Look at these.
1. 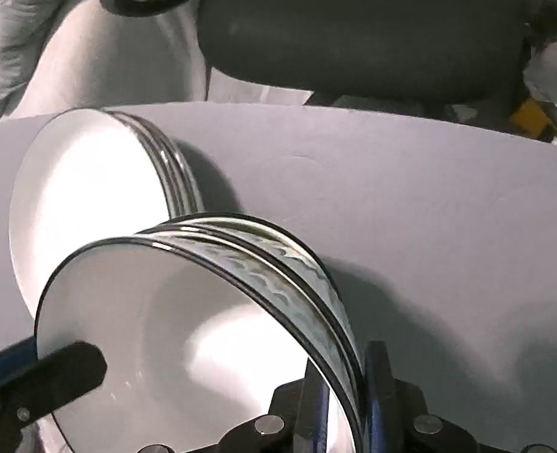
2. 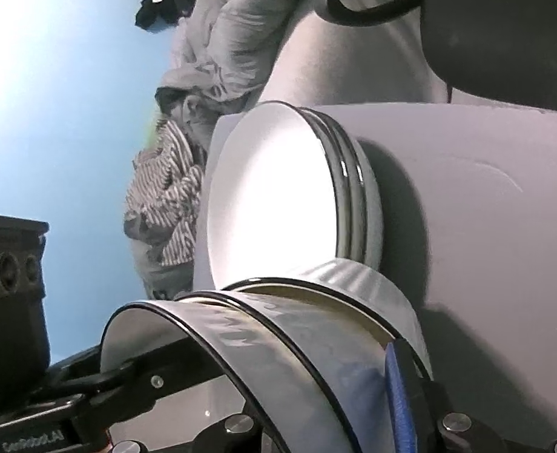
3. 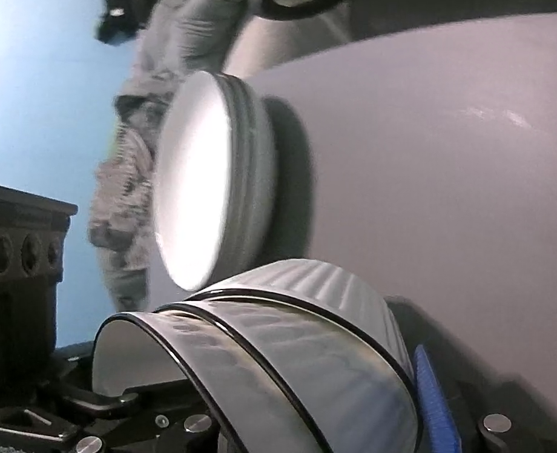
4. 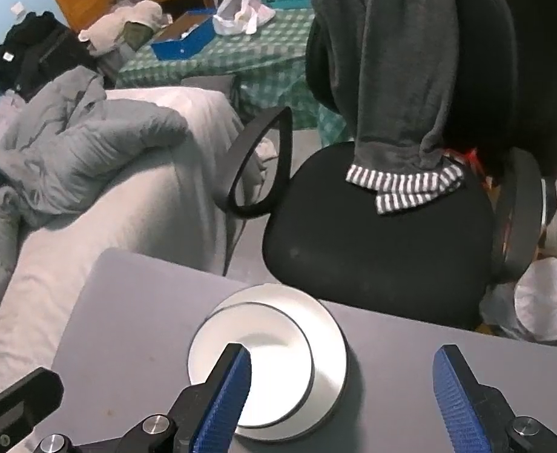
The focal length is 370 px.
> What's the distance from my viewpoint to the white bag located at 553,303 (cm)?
61.7 cm
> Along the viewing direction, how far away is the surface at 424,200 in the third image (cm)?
15.0 cm
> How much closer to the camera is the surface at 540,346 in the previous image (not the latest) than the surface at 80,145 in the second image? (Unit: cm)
163.0 cm
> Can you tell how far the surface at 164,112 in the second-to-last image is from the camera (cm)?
117.3 cm
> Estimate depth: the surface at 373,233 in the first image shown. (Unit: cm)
18.3 cm
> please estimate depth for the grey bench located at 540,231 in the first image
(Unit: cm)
14.5 cm
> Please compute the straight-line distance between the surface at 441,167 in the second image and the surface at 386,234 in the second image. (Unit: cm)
5.1 cm
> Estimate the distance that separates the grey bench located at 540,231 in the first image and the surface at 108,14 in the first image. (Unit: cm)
90.4 cm
